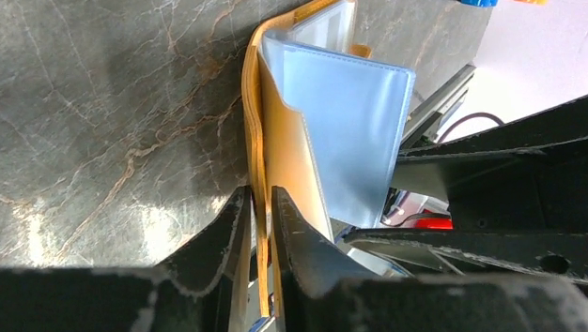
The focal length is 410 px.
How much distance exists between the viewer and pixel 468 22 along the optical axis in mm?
523

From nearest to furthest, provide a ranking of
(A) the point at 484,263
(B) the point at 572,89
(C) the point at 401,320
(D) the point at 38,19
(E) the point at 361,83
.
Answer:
1. (C) the point at 401,320
2. (D) the point at 38,19
3. (E) the point at 361,83
4. (A) the point at 484,263
5. (B) the point at 572,89

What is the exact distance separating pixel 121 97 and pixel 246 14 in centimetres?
6.5

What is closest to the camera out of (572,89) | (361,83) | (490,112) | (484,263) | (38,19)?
(38,19)

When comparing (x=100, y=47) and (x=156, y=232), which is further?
(x=156, y=232)

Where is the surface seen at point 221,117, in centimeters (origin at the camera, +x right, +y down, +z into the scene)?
(-3.3, -2.2, 18.0)

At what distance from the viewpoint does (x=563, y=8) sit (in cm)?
62.1

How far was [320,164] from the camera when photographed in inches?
7.24

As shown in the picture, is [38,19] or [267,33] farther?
[267,33]

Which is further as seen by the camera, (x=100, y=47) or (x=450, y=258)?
(x=450, y=258)

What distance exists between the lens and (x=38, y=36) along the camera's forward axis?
99 millimetres

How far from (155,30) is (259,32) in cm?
5.3

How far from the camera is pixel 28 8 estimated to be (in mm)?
95

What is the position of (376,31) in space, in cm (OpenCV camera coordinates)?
(5.7, -9.5, 28.6)

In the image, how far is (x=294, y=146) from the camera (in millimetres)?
140

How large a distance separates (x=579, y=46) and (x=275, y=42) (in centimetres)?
65.4

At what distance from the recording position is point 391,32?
12.29 inches

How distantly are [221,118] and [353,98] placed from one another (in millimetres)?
59

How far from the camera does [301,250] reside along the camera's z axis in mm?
87

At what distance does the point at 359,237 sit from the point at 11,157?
136mm

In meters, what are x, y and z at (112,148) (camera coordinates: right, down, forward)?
(-0.063, -0.006, 0.136)

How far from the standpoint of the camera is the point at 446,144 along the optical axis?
195 millimetres

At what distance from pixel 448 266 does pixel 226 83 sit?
0.429ft
